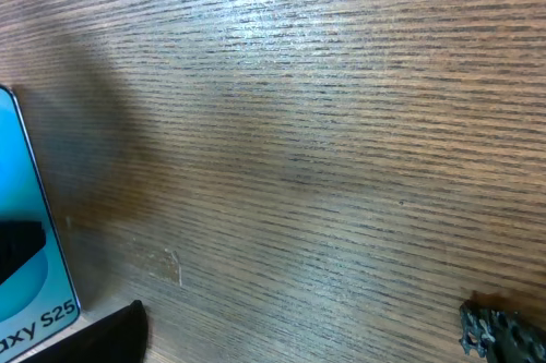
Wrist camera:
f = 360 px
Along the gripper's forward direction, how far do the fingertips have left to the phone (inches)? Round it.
3 inches

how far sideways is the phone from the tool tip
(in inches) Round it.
Left 6 inches

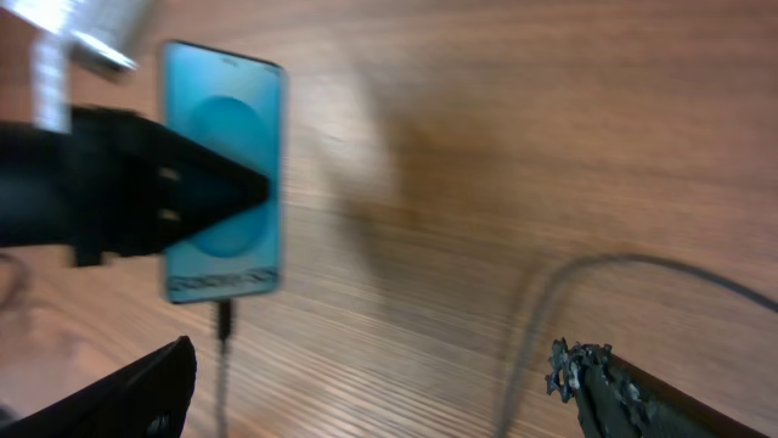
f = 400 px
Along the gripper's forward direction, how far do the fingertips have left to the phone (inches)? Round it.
5 inches

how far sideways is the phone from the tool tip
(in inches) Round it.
Left 3 inches

